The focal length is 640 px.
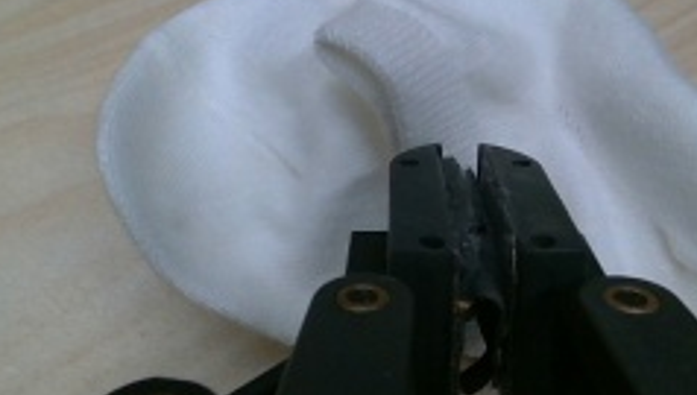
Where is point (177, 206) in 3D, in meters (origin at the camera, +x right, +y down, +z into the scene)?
(-0.027, 0.001, 0.104)

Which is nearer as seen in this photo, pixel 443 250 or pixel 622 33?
pixel 443 250

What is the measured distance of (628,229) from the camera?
0.102 m

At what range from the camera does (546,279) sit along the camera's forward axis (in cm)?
7.2

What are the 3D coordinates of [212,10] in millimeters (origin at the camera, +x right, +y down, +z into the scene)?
(-25, -35, 118)

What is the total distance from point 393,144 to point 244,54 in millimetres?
34

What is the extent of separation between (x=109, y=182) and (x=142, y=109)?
14 millimetres

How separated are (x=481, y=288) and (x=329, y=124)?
1.64 inches

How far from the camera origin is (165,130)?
108mm

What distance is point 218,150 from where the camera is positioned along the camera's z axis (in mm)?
108

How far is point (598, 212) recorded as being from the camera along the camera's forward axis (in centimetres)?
10.3

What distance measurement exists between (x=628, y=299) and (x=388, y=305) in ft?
0.085

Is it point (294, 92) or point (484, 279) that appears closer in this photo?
point (484, 279)

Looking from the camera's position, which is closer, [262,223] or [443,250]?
[443,250]

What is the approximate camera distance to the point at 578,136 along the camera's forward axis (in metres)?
0.108

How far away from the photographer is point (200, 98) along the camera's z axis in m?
0.112

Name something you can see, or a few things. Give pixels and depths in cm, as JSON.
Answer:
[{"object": "sock", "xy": [241, 153], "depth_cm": 10.7}]

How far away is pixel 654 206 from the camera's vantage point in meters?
0.101
